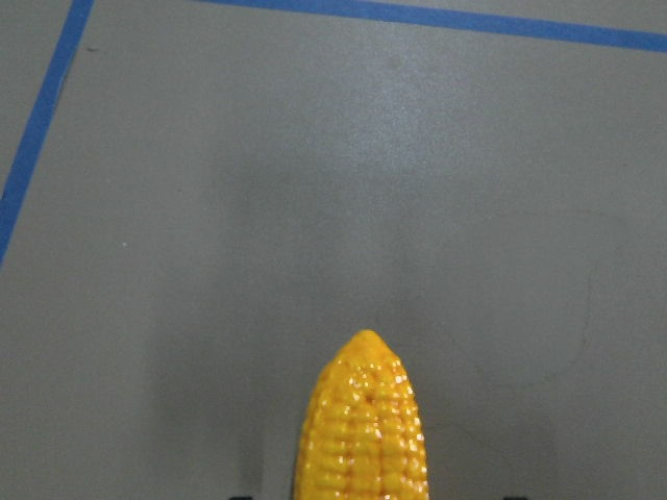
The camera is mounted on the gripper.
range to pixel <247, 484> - 16.9 cm
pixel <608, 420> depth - 17.7 cm
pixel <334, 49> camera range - 21.9 cm
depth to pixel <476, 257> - 19.3 cm
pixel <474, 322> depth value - 18.6 cm
